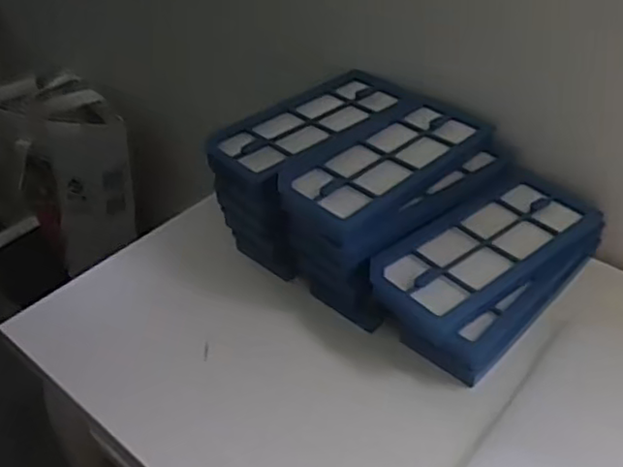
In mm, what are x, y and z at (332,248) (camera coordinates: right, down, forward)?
(16, 11, 508)

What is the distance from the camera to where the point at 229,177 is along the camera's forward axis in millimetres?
556

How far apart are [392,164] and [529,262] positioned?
0.439 feet

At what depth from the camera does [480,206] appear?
1.877ft

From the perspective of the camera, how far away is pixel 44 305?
0.556 meters

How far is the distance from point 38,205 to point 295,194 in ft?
2.206

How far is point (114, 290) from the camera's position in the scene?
23.89 inches

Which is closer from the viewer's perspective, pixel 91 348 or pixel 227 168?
pixel 227 168

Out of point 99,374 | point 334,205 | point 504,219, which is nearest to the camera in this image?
point 334,205

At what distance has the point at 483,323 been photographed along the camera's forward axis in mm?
493

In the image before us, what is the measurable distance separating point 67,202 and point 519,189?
2.196 feet

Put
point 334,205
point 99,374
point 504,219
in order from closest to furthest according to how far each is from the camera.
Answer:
point 334,205 < point 504,219 < point 99,374

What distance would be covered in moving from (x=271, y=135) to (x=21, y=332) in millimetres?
270

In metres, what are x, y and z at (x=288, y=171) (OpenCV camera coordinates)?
(-0.019, -0.050, 0.536)

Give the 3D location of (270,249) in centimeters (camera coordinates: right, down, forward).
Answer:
(-3.5, 1.4, 56.4)

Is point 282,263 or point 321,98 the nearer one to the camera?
point 282,263

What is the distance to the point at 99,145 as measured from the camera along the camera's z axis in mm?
924

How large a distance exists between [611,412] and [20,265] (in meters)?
0.977

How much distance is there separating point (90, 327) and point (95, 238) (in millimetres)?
440

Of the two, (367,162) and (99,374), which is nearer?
(367,162)

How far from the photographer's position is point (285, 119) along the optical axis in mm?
611

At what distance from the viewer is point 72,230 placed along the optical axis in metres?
0.998

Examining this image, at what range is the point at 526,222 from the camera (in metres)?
0.554
